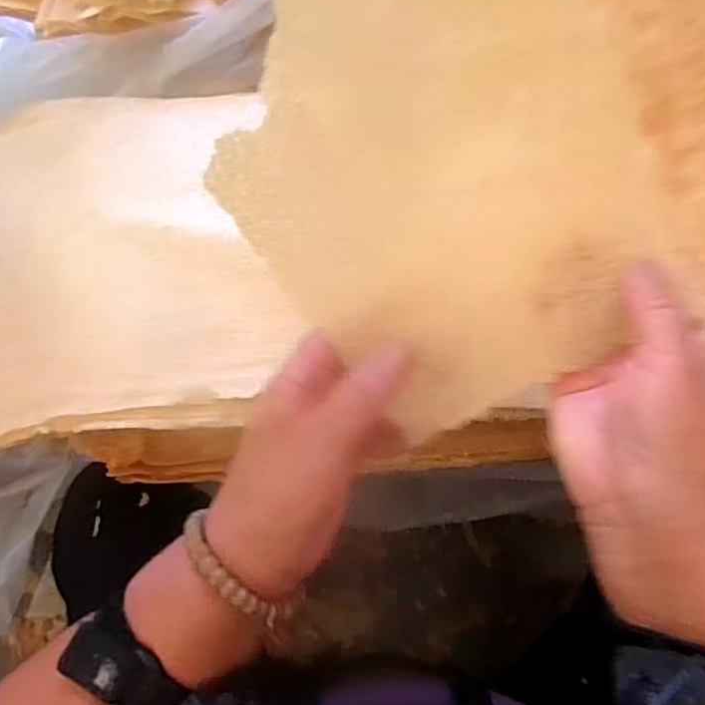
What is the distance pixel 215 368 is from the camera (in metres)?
0.39

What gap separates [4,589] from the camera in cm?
52.4

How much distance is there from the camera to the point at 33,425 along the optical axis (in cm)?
38.3

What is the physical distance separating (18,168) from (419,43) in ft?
1.23

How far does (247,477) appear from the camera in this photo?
0.881ft

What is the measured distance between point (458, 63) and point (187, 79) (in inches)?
12.38

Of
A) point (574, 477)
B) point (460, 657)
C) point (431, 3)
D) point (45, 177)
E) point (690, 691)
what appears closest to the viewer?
point (690, 691)

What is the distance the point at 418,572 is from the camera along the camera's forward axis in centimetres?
86.2

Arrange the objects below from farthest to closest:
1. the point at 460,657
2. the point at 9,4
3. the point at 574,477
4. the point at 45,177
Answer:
the point at 460,657, the point at 9,4, the point at 45,177, the point at 574,477

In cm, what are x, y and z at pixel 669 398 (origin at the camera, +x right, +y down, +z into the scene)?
(13.7, 1.9, 26.1)

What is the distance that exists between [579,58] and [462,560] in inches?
28.81

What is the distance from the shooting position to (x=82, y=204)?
449 mm

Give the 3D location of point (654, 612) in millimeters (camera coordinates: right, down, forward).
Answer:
(130, 111, 266)

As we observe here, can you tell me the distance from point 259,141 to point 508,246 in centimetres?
14.0

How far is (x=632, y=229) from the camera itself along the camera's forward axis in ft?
0.99

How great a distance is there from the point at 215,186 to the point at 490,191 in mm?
138

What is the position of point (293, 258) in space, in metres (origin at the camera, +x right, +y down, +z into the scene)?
(-0.028, -0.045, 0.272)

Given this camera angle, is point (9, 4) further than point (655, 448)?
Yes

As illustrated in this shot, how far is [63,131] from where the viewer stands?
1.565 feet

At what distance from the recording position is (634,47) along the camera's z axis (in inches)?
11.43

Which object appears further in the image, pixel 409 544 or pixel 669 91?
pixel 409 544

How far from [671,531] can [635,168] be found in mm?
176
